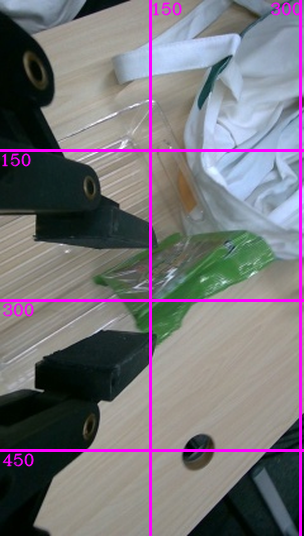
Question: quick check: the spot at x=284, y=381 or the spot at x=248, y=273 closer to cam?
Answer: spot at x=248, y=273

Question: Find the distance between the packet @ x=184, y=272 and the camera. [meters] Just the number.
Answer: 0.193

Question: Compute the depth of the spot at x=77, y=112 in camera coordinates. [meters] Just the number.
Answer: 0.295

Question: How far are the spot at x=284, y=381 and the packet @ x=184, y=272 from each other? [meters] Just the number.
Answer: 0.323

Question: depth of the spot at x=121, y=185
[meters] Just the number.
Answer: 0.313

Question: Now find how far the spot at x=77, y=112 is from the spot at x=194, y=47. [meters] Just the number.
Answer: 0.133

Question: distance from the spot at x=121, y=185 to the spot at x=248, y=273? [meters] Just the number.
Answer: 0.184

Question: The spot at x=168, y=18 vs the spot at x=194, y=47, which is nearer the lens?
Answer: spot at x=194, y=47

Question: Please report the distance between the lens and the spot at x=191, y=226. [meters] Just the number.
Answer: 0.330

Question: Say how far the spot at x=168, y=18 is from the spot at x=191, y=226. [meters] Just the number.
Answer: 0.249

